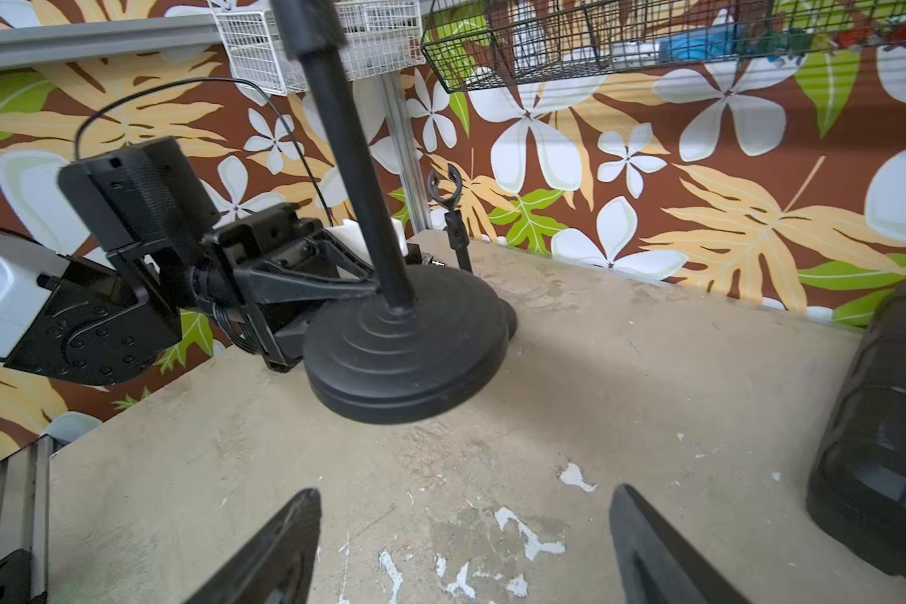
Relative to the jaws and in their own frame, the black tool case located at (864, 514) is ten inches right, five inches down and three inches forward.
